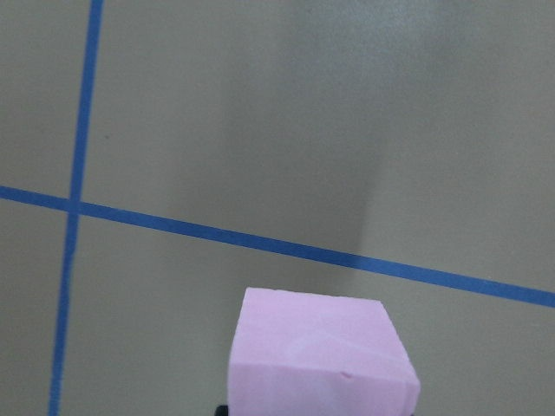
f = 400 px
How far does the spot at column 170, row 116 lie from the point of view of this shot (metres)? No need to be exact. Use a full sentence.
The camera sees the spot at column 170, row 116 at a depth of 0.30 m.
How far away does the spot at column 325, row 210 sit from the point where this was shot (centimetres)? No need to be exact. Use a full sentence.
The camera is separated from the spot at column 325, row 210 by 29 cm.
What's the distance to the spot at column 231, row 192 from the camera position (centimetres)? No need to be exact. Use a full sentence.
The distance from the camera to the spot at column 231, row 192 is 29 cm.
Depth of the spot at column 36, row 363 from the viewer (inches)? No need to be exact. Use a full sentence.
Relative to the camera, the spot at column 36, row 363 sits at a depth of 13 in.
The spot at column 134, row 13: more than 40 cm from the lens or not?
No
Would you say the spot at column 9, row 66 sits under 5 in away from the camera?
No
